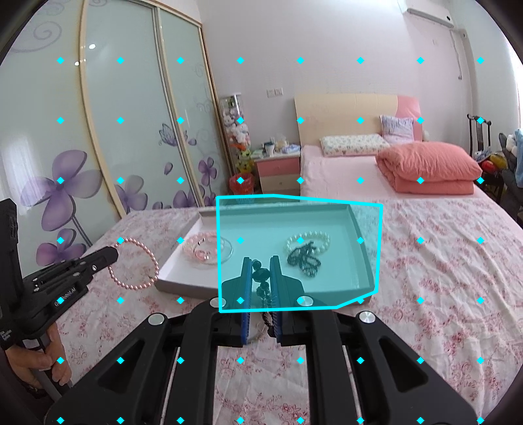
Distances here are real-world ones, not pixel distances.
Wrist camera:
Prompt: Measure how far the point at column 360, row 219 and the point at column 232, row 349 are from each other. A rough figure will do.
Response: 32 centimetres

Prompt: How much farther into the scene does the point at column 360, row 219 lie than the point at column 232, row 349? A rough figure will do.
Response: 18 centimetres

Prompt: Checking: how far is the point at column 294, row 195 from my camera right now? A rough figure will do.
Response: 209 centimetres

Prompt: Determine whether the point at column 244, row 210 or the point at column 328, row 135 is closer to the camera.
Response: the point at column 244, row 210

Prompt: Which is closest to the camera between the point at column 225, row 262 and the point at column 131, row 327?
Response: the point at column 131, row 327

